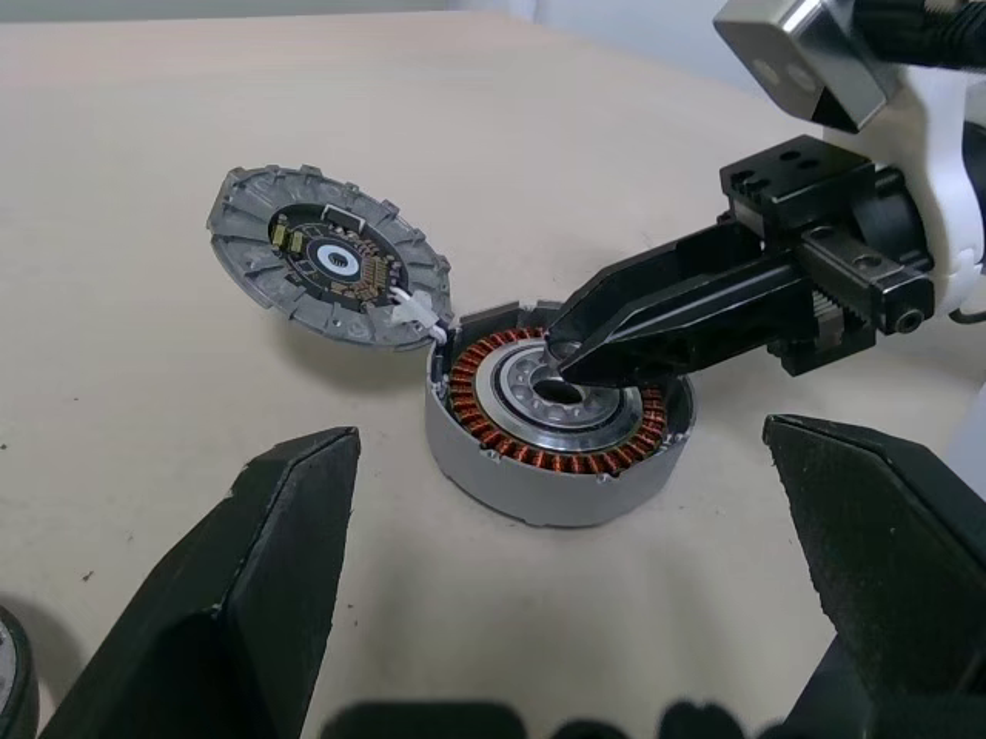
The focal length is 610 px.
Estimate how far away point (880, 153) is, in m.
0.161
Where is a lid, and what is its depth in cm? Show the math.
Location: (327, 254)
Endpoints: (216, 201), (452, 315)
Span in the image = √((452 - 216)² + (315 - 201)²) = 262 px
Real span ≈ 8.4 cm
Depth = focal length × real span / span in the image = 610 × 8.4 / 262 = 19.6 cm
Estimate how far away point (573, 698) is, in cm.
14.9
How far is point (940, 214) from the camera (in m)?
0.153
